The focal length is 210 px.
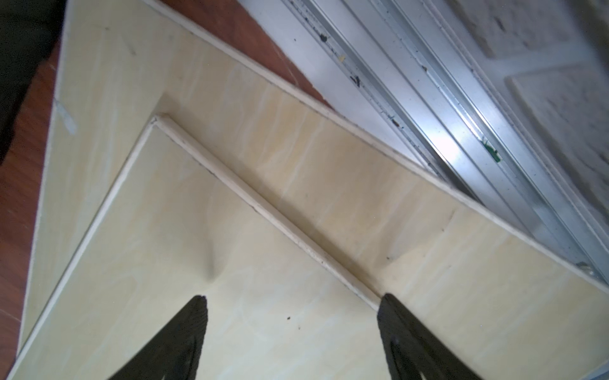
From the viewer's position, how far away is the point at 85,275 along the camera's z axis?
122mm

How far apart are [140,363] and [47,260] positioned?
119 millimetres

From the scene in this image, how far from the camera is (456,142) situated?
104mm

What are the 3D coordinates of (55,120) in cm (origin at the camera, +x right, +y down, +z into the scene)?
(-11.1, -2.9, 9.9)

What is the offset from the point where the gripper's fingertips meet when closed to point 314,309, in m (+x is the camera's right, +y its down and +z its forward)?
(0.010, 0.012, 0.022)

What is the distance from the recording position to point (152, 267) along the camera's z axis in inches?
4.64

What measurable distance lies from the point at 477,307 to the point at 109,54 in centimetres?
21.0

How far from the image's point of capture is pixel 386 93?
0.10 m

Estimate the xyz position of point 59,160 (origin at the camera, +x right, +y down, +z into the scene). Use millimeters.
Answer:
(-116, -12, 105)

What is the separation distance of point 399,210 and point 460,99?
5.6 cm

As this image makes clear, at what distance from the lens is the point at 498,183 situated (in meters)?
0.11

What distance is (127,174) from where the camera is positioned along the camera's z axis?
0.10 metres

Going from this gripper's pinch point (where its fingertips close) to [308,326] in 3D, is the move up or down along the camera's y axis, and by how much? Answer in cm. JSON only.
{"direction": "down", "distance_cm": 2.4}

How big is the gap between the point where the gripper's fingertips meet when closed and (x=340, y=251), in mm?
34

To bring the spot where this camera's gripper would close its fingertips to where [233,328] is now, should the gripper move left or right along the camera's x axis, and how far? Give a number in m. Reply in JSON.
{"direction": "left", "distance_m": 0.036}

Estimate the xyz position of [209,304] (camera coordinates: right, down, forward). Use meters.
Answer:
(-0.049, 0.063, 0.123)

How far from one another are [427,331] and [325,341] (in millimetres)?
71

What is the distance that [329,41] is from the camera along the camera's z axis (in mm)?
92

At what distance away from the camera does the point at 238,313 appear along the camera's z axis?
123 mm

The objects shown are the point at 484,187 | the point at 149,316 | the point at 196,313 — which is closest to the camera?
the point at 196,313

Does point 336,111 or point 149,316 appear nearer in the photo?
point 336,111

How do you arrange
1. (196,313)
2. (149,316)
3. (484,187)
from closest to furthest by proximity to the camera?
(196,313)
(484,187)
(149,316)

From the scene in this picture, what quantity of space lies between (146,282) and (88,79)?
99mm

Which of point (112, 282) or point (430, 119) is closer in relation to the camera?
point (430, 119)

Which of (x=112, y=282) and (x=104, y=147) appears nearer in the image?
(x=104, y=147)

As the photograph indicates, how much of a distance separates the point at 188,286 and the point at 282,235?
0.06 metres

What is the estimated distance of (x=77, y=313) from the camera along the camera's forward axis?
0.432ft
